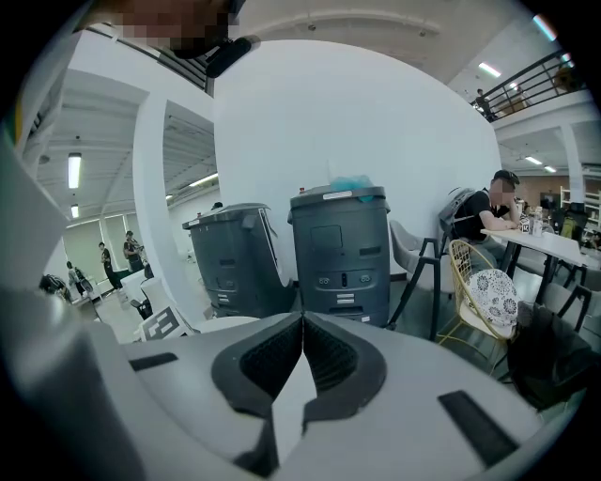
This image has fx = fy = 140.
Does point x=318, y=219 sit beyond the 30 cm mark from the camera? yes
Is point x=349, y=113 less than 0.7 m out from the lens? no
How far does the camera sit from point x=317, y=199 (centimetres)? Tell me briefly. Point x=317, y=199 has a depth from the camera of 65.5 cm.
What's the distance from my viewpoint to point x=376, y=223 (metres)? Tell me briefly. Relative to the camera, point x=376, y=223 sits at a depth of 0.679 m.
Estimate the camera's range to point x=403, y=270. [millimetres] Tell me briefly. The camera is separated from point x=403, y=270 by 1443 mm.
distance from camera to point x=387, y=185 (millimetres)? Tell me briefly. The distance from the camera to point x=387, y=185 is 1264 mm.
